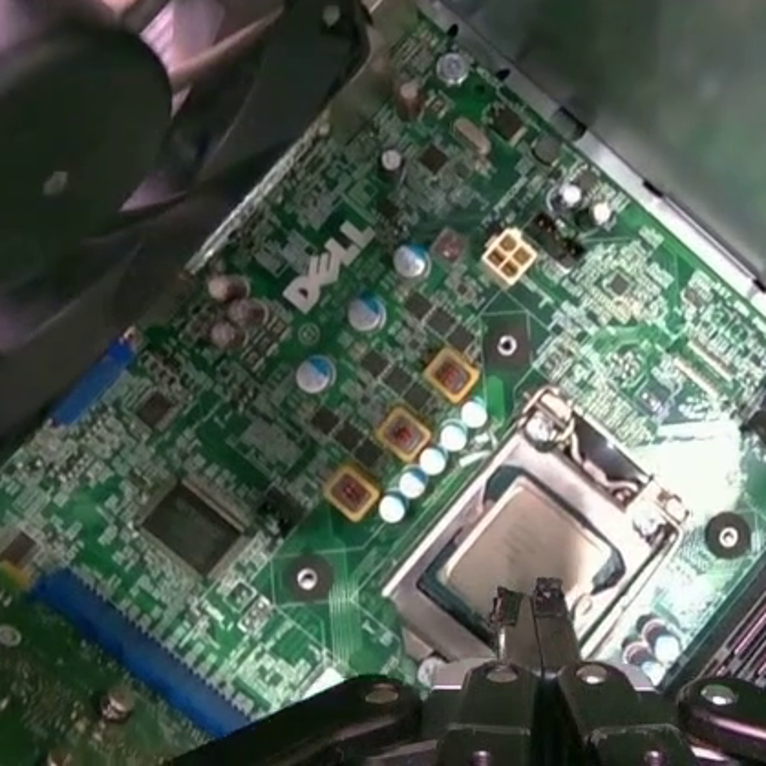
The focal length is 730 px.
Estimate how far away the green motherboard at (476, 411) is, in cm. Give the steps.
Physical size ~ 16.0 cm
Edges: (208, 684), (661, 224)
Size in the image = sqrt((661 - 208)**2 + (684 - 224)**2) = 646 px
Depth = focal length * physical size / size in the image = 730 * 16.0 / 646 = 18.1 cm
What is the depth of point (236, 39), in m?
0.109
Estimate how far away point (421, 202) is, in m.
0.181
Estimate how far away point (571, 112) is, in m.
0.190
